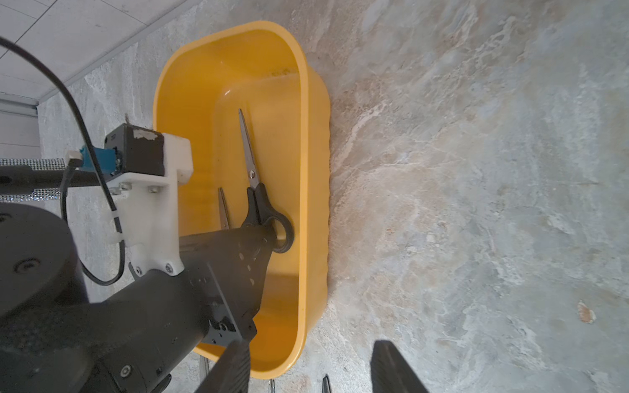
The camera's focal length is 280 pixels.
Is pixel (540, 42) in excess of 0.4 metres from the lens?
no
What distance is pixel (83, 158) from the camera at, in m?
roughly 0.192 metres
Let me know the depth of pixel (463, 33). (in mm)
roughly 199 millimetres
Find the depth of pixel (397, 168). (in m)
roughly 0.226 metres
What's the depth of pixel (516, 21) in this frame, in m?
roughly 0.184 metres
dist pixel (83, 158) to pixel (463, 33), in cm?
roughly 27.7 centimetres
